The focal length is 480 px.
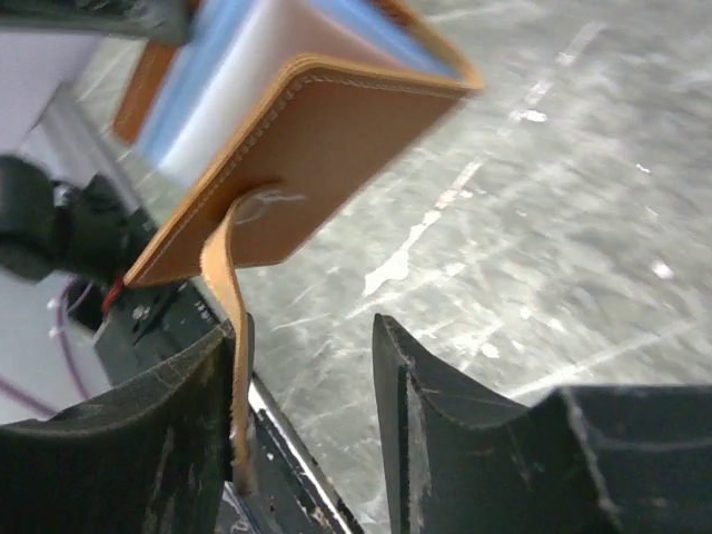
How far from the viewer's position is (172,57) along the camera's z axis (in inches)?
5.64

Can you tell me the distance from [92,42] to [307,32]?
23.95 inches

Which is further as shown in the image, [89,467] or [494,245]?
[494,245]

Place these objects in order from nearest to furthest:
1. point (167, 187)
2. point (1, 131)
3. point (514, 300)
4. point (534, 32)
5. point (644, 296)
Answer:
point (644, 296), point (514, 300), point (534, 32), point (167, 187), point (1, 131)

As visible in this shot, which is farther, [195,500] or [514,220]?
[514,220]

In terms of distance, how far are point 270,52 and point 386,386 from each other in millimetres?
90

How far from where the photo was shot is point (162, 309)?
0.418m

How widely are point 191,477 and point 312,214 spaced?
3.78 inches

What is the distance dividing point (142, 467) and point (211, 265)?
0.065m

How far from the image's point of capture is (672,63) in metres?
0.263

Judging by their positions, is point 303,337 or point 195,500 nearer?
point 195,500

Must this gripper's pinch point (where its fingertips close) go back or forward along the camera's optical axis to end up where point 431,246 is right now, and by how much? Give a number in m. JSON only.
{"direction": "forward", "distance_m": 0.162}

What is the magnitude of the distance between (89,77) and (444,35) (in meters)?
0.463

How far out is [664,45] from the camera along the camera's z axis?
0.267 meters

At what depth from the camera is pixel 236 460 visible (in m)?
0.123

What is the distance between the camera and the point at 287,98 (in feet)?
0.331

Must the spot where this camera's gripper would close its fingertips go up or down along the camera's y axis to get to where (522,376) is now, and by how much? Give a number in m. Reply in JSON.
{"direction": "down", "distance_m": 0.042}

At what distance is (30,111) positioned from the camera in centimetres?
60.1

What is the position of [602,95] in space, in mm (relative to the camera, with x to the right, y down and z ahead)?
(139, -97, 278)

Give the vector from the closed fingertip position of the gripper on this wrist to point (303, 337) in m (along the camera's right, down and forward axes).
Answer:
(-0.025, 0.033, 0.196)

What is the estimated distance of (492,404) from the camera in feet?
0.256

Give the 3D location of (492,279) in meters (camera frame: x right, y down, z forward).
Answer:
(0.079, 0.007, 0.288)

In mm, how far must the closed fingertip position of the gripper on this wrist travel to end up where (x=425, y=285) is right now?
169

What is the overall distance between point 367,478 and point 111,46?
0.563 metres

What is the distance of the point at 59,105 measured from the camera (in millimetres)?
591

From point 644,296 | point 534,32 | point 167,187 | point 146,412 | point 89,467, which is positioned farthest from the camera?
point 167,187

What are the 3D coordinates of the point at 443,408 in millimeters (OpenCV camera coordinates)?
(13, 21, 73)
